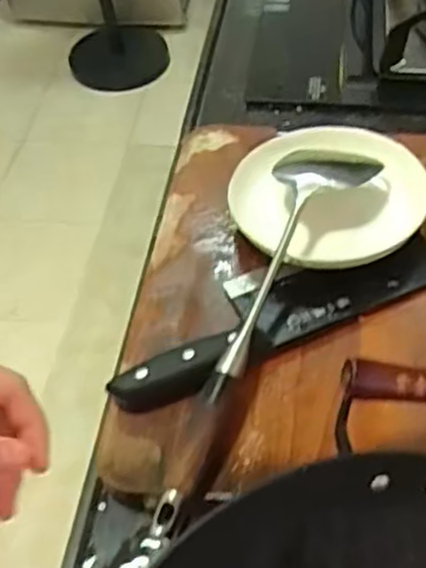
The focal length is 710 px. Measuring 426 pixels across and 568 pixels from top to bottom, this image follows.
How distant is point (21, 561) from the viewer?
1.316 meters

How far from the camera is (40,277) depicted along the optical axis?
1665 millimetres

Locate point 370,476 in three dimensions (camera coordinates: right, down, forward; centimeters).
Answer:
(10.1, 12.3, 44.7)

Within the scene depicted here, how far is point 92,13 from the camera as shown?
2030mm

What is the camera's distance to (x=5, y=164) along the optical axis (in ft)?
6.054

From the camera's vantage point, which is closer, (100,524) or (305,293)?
(100,524)

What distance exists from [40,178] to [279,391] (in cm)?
137.3

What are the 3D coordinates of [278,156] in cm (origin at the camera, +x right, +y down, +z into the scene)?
(6.2, -11.8, 65.9)

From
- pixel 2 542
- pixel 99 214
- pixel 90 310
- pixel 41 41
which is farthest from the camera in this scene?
pixel 41 41

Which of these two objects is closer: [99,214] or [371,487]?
[371,487]

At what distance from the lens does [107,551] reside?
50.8 centimetres

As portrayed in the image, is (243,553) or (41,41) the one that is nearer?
(243,553)

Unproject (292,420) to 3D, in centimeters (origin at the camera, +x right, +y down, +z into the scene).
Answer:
(6.1, 10.3, 53.7)

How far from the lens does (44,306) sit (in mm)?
1599

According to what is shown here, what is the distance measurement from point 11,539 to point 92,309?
1.511 feet

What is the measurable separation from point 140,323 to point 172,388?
3.22 inches

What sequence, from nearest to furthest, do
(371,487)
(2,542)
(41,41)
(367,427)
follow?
(371,487) → (367,427) → (2,542) → (41,41)

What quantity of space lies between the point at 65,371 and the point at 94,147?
63.7 centimetres

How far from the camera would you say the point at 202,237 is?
622 millimetres

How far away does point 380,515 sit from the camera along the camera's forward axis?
466 millimetres

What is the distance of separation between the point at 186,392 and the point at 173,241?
15.7 centimetres

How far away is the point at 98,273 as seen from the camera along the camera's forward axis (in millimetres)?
1644

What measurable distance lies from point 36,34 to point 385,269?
1772 millimetres
